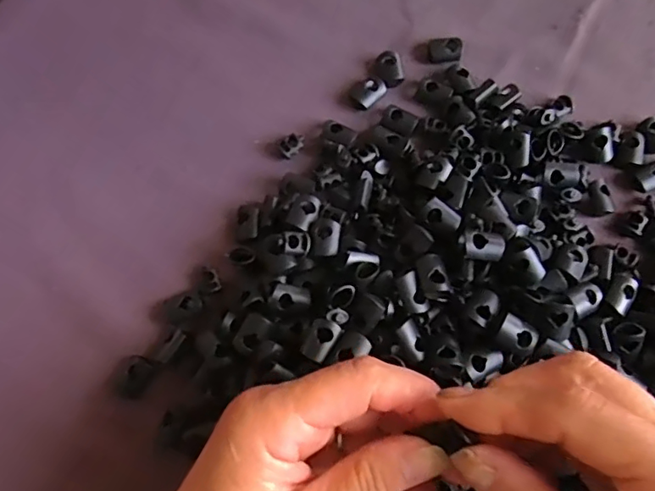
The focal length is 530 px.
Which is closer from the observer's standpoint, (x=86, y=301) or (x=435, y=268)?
(x=435, y=268)

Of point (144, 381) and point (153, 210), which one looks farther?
point (153, 210)

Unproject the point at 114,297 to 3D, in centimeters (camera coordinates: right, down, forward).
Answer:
(-11.7, 2.9, 30.5)

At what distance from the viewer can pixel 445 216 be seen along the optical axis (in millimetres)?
258

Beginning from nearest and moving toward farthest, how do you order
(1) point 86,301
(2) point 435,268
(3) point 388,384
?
1. (3) point 388,384
2. (2) point 435,268
3. (1) point 86,301

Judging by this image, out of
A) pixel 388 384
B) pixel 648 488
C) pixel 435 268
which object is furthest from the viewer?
pixel 435 268

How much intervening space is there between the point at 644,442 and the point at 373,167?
0.194 metres

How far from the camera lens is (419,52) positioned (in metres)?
0.324

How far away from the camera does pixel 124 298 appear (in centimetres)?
30.4

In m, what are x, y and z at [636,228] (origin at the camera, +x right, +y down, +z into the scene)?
(0.170, -0.010, 0.280)

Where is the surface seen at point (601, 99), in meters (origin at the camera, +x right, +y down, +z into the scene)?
(0.164, -0.088, 0.307)

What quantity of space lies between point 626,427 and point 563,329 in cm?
9.4

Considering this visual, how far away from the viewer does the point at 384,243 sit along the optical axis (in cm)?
26.6

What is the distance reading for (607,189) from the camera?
0.286 m

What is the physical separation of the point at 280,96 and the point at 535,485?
0.249 metres

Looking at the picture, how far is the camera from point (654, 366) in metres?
0.245

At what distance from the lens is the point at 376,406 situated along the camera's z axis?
18.8 centimetres

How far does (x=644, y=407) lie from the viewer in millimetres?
166

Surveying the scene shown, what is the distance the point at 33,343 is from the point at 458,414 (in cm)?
23.7

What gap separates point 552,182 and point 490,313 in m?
0.088

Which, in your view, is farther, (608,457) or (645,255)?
(645,255)

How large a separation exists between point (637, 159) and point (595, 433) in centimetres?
20.1

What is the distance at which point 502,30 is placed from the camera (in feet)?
1.077
